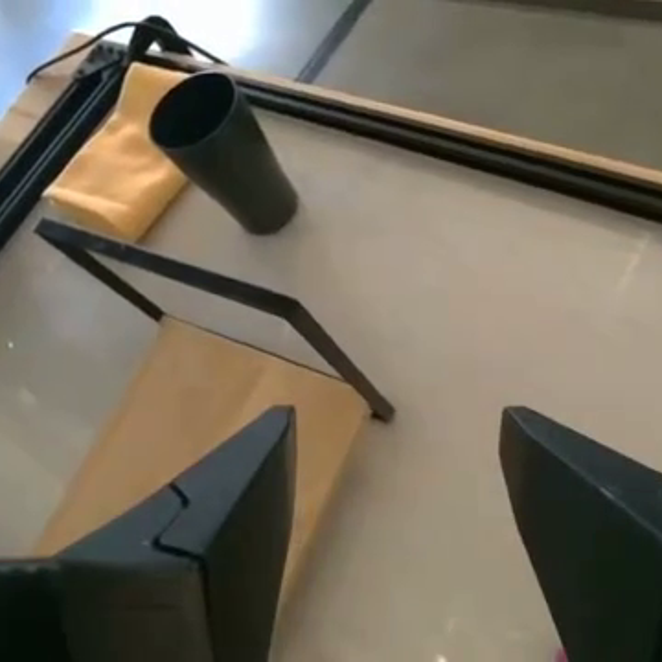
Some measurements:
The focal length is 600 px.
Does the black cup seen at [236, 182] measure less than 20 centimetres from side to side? Yes
